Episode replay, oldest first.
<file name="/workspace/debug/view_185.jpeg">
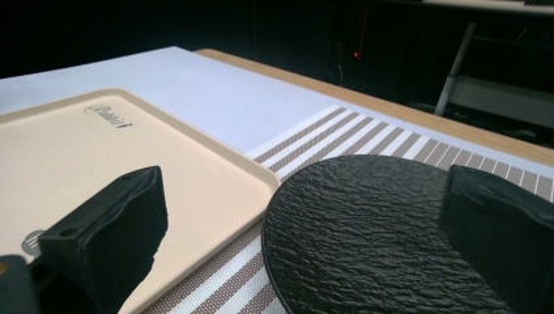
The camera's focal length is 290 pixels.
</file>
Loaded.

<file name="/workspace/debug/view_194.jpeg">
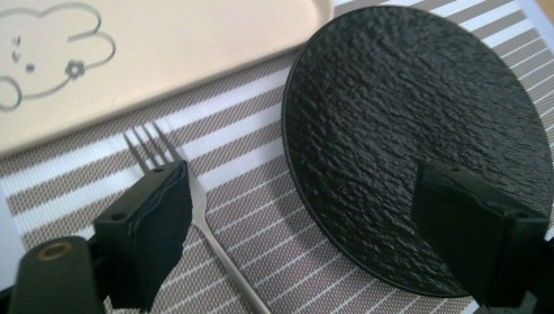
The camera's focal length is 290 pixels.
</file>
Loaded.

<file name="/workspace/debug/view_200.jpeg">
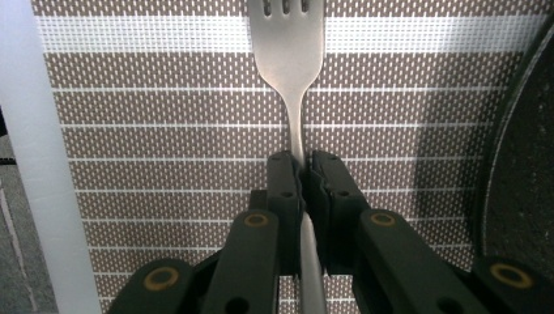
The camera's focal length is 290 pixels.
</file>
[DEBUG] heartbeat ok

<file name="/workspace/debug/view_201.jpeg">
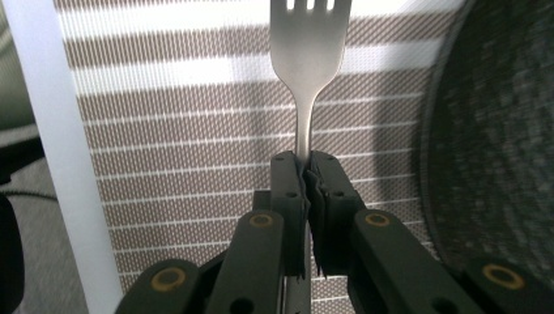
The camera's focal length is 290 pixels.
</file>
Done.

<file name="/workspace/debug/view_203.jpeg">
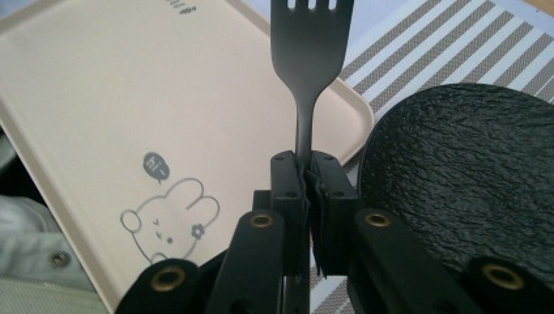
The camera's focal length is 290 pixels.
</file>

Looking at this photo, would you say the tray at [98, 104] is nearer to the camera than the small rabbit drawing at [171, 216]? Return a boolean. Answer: False
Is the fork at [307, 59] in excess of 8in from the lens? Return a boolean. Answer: False
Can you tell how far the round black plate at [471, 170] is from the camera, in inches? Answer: 9.3
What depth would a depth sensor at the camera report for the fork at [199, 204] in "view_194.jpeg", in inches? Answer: 6.8
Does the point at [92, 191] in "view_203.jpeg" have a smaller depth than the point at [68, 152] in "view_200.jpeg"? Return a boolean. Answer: False
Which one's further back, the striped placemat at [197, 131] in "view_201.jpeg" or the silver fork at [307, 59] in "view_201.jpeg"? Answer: striped placemat
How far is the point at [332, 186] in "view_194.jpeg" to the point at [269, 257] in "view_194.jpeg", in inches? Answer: 2.3
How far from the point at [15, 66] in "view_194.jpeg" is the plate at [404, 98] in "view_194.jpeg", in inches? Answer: 10.2
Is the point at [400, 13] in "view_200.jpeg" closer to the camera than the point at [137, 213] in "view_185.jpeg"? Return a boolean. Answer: False
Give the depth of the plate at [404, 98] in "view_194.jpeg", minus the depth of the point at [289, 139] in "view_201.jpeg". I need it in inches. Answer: 3.3
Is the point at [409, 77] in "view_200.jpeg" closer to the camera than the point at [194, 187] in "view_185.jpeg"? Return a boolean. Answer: True
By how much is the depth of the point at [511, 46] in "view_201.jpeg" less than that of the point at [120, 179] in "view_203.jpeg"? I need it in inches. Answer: 5.5
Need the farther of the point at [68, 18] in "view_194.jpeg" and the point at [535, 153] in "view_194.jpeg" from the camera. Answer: point at [535, 153] in "view_194.jpeg"
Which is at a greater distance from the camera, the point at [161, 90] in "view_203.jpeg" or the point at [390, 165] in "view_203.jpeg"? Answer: point at [161, 90] in "view_203.jpeg"
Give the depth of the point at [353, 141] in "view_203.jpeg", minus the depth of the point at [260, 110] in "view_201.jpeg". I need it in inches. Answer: 5.0
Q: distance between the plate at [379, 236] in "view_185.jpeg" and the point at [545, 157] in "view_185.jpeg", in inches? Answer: 12.2
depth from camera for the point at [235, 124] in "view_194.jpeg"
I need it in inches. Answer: 7.6
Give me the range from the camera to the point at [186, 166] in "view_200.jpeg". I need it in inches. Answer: 4.3
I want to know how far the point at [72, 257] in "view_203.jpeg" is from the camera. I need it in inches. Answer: 9.0
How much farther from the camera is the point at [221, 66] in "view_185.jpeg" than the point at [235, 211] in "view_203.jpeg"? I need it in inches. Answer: 14.4
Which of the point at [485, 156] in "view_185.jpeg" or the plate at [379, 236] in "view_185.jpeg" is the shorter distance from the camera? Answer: plate at [379, 236] in "view_185.jpeg"
